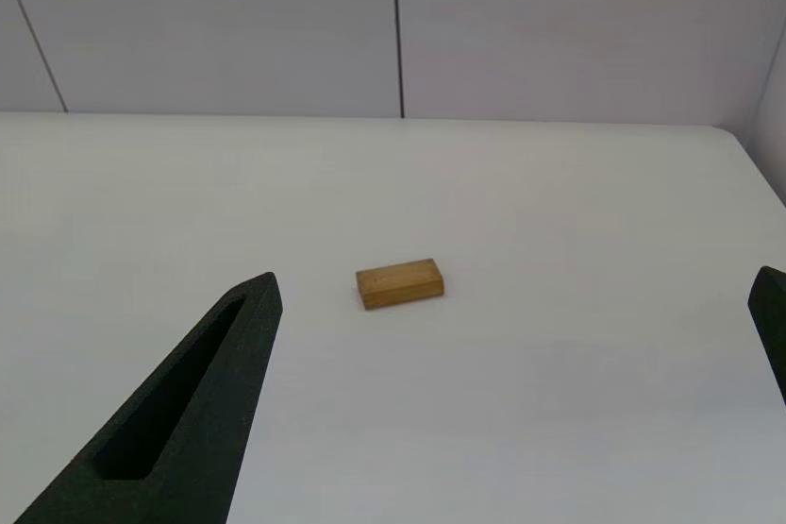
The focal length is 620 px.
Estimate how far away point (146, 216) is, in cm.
54.6
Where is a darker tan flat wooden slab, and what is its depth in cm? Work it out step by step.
Pixel: (399, 283)
Opposite edges: (359, 291), (441, 276)
Span in pixels = sqrt((441 - 359)^2 + (291 - 276)^2) = 83 px
True span: about 6.2 cm
Distance from the camera = focal length * true span / span in pixels = 620 * 6.2 / 83 = 46.3 cm
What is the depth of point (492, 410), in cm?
38.1
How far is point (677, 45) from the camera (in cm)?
60.7
